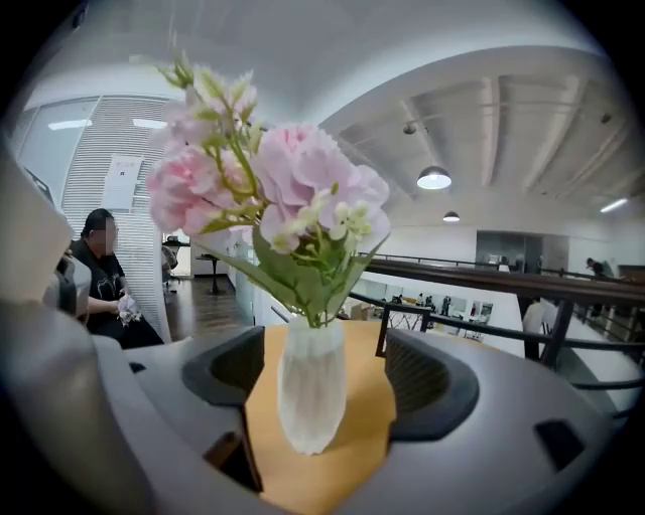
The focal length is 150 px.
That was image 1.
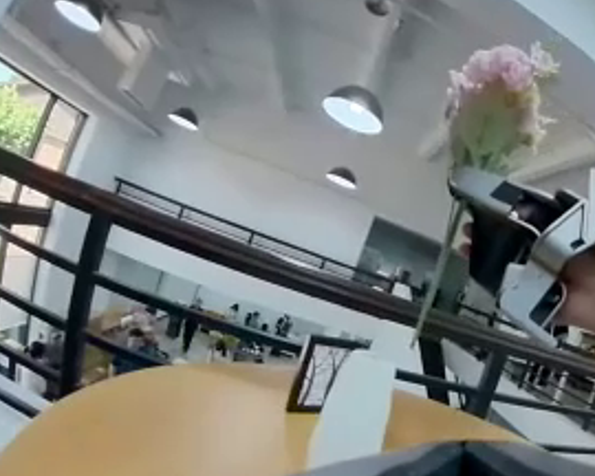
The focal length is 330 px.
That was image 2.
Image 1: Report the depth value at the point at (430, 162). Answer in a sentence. The point at (430, 162) has a depth from the camera of 307 centimetres.
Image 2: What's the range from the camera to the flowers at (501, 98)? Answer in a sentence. The picture puts the flowers at (501, 98) at a depth of 25 centimetres.
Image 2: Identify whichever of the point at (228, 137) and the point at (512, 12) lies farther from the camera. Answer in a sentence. From the camera's viewpoint, the farther of the point at (228, 137) and the point at (512, 12) is the point at (228, 137).
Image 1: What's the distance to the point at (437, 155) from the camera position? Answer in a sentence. The point at (437, 155) lies at roughly 257 centimetres from the camera.
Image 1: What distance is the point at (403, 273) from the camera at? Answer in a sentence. From the lens, the point at (403, 273) is about 61 centimetres away.
